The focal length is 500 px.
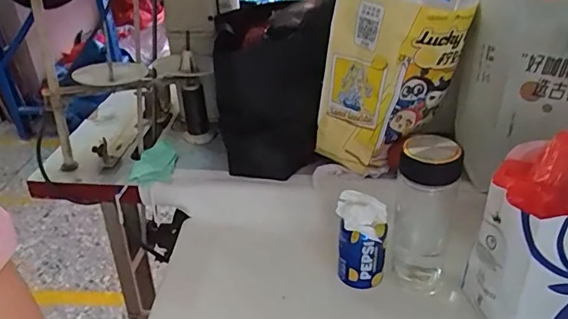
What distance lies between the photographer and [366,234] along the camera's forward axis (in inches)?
25.76

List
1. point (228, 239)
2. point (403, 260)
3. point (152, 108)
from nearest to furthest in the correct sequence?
point (403, 260) < point (228, 239) < point (152, 108)

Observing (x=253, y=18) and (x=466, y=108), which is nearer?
(x=466, y=108)

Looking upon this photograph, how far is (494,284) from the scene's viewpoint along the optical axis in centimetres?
60.7

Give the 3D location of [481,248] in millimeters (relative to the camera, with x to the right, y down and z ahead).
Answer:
(245, 110, 624)

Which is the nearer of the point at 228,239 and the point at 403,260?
the point at 403,260

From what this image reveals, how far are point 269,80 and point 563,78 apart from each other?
1.519ft

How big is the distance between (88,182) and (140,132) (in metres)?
0.16

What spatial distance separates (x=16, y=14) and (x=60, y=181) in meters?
1.98

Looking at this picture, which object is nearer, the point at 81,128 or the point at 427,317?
the point at 427,317

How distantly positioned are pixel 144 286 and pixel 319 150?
27.66 inches

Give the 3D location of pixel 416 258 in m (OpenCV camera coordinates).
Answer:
(0.192, 0.143, 0.730)

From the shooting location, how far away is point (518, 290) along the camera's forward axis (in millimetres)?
573

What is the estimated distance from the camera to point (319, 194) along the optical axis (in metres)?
0.83

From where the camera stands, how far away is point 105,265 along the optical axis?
1.87 metres

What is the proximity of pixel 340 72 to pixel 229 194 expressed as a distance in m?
0.27

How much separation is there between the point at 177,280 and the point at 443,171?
417 mm

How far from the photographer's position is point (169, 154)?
3.190ft

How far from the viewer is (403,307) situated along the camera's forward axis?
0.69 m

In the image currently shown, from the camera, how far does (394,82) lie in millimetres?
781

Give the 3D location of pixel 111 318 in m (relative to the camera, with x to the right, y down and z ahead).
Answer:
(-0.553, 0.510, 1.610)

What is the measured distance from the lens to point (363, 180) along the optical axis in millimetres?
853

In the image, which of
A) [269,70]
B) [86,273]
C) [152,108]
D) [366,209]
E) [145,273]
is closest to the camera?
[366,209]
